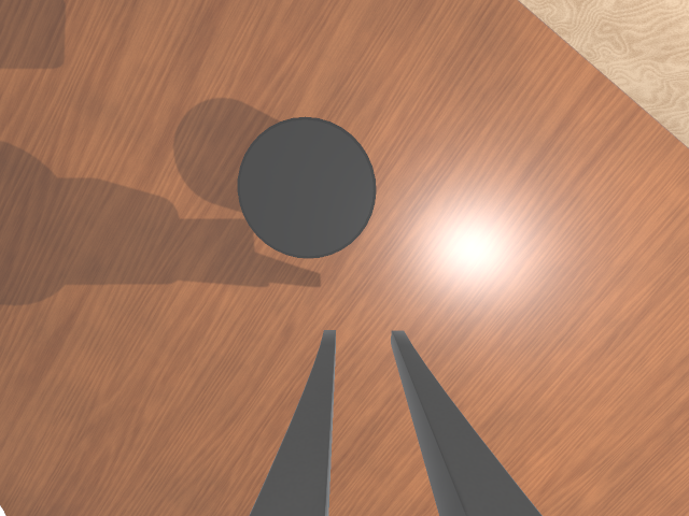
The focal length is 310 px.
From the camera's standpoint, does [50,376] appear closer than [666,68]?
Yes

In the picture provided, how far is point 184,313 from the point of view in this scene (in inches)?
8.18

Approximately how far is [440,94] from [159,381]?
265 millimetres

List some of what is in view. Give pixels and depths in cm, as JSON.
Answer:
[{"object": "cylinder", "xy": [306, 187], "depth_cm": 11.8}]

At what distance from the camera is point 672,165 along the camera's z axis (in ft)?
0.638

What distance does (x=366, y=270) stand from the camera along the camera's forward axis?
20.4cm

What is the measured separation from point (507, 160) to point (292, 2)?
15.5cm

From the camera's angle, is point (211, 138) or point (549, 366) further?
point (549, 366)

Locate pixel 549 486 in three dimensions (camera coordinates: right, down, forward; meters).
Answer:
(0.163, 0.182, 0.245)

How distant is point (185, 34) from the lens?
17.3 centimetres

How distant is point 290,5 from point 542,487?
380 mm

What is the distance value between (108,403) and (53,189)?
0.492ft

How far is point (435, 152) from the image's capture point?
0.190 m

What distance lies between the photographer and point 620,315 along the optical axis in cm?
21.5

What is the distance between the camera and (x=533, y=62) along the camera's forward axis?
18.0 centimetres

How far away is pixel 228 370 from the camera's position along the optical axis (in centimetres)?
21.7

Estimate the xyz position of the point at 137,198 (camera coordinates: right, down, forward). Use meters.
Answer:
(-0.129, -0.037, 0.191)

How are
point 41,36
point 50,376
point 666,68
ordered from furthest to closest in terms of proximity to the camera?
point 666,68 → point 50,376 → point 41,36
